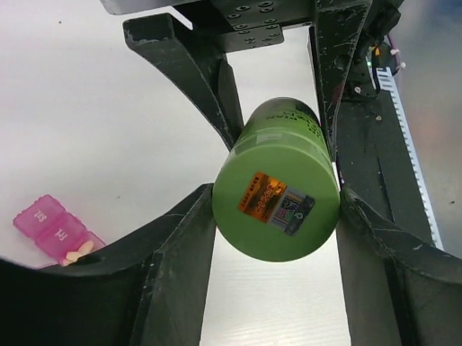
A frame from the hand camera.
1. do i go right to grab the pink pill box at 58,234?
no
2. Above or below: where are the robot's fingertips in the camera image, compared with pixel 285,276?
The robot's fingertips appear above pixel 285,276 in the camera image.
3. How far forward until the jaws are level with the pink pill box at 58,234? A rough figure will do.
The axial distance from the jaws to the pink pill box at 58,234 is 7 centimeters.
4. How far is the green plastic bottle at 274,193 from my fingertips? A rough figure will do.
Straight-line range from the fingertips to the green plastic bottle at 274,193: 2 centimeters.
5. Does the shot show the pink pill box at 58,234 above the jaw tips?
No.
